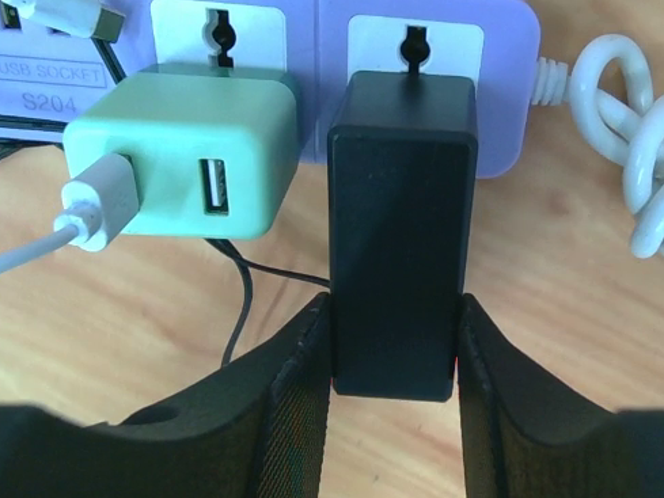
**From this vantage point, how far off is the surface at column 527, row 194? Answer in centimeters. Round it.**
19 centimeters.

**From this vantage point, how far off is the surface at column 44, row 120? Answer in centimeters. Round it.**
17 centimeters.

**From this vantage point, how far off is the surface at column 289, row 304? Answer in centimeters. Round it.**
22 centimeters.

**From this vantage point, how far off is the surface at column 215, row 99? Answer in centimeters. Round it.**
13 centimeters.

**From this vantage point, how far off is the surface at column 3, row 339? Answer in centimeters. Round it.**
25 centimeters.

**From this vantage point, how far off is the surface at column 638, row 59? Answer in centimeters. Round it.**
16 centimeters.

